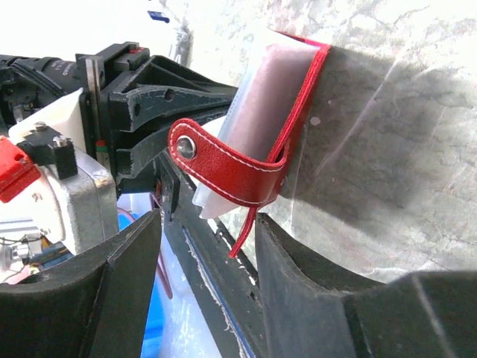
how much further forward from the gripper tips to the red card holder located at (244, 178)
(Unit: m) Approximately 0.012 m.
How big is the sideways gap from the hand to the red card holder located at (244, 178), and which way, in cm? 1.7 cm right, more or less.
